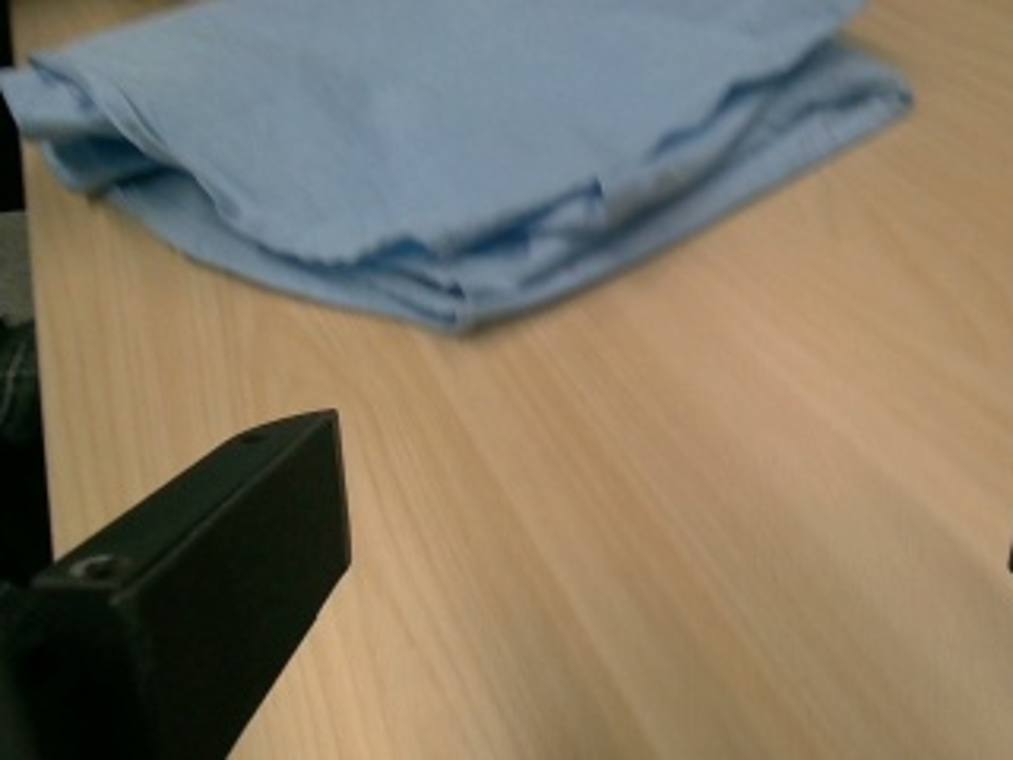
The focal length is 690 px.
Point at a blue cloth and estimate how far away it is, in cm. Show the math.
Location: (422, 159)
Edges: (52, 166), (808, 166)
Size in the image = 808 − 52 = 756 px
True size ≈ 28.8 cm
Depth = focal length × true size ÷ size in the image = 690 × 28.8 ÷ 756 = 26.3 cm
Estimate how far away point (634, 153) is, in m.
0.259
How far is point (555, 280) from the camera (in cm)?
22.2
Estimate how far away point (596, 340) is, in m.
0.205
